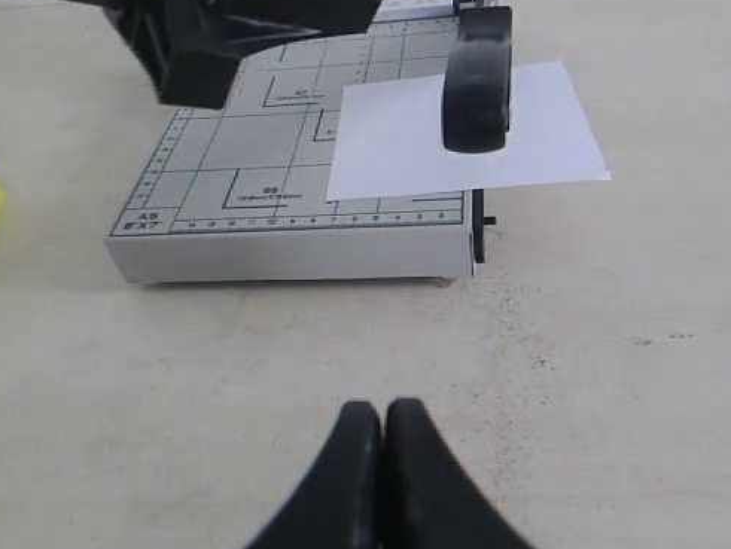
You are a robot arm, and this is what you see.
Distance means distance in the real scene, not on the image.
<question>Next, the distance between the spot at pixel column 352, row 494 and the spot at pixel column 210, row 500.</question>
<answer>approx. 22 cm</answer>
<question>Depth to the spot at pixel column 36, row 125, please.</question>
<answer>approx. 53 cm</answer>
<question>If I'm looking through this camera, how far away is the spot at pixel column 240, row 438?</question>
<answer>approx. 31 cm</answer>
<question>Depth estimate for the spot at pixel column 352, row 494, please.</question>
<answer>approx. 9 cm</answer>
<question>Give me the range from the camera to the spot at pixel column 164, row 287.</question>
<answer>approx. 38 cm</answer>
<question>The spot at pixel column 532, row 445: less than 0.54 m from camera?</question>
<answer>yes</answer>
